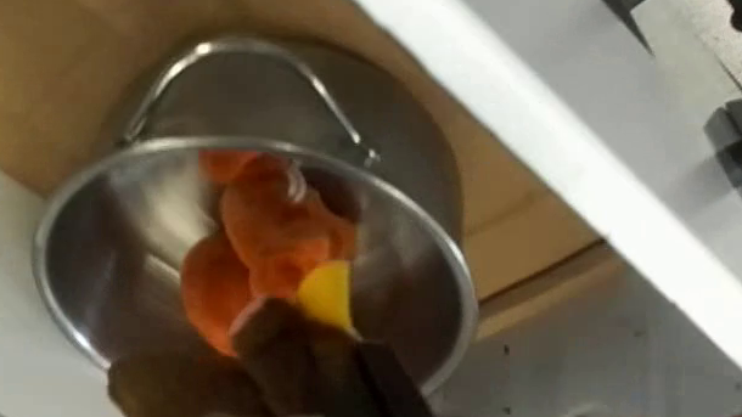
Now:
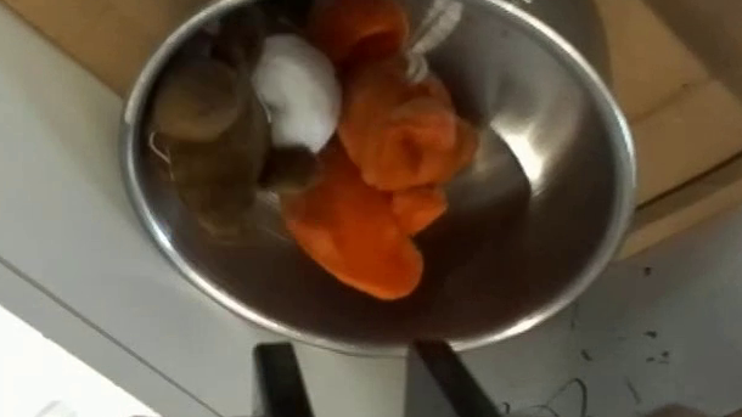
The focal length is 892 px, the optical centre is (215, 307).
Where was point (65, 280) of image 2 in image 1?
out of view
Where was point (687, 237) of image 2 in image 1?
[538, 323]
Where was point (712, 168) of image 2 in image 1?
[558, 261]
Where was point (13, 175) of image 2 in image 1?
out of view
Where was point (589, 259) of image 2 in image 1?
[447, 355]
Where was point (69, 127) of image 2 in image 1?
out of view
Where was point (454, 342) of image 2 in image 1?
hidden
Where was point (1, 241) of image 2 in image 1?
out of view
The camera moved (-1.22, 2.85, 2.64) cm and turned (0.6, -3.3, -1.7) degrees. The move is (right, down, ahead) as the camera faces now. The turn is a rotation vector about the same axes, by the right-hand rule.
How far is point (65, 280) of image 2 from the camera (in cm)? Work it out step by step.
In image 1: out of view, so can't triangulate
Depth ~ 21.7 cm
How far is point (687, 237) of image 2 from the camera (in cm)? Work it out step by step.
In image 1: (538, 323)
Lens distortion: small
Corrected for the turn = (538, 323) rotated by (-0.6, 3.3, 1.7) degrees = (597, 343)
Shift in y = 343 - 237 = 106 px
Pixels from centre = 343 - 307 = 36 px
Depth = (focal length * move down - pixels from centre * move ahead) / shift = (892 * 2.85 - 36 * 2.64) / 106 = (2542.2 - 95.04) / 106 = 2447.16 / 106 = 23.1 cm
